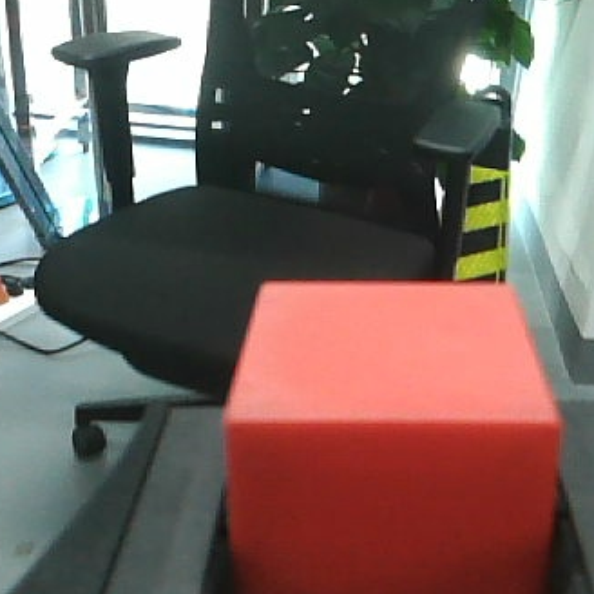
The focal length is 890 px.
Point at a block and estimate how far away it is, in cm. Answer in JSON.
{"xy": [392, 421], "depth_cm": 8.7}
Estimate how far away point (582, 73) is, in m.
1.99
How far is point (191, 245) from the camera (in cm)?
130.1
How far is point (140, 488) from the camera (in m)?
0.09
